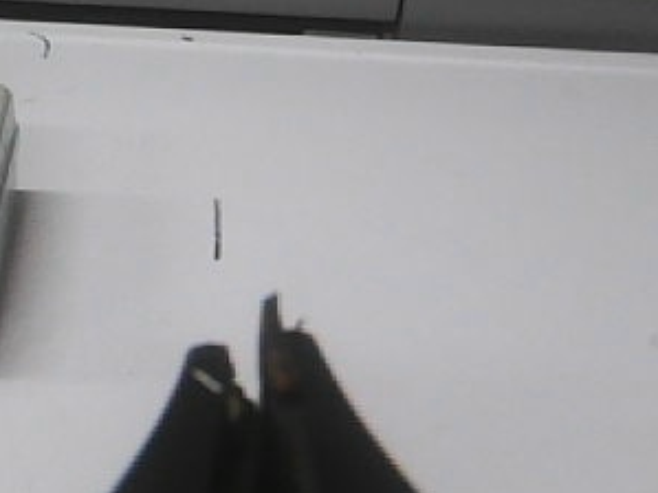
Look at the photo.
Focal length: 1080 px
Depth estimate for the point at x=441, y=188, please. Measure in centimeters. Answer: It's roughly 44.7 centimeters from the lens.
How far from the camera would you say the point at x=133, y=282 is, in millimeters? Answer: 375 millimeters.
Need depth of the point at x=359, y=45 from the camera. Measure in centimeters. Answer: 53.9 centimeters.
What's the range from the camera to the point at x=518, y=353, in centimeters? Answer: Somewhere near 37.3 centimeters.
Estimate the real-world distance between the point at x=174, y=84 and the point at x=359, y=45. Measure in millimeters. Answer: roughly 104 millimeters
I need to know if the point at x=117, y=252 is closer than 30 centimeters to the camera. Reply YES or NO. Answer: NO
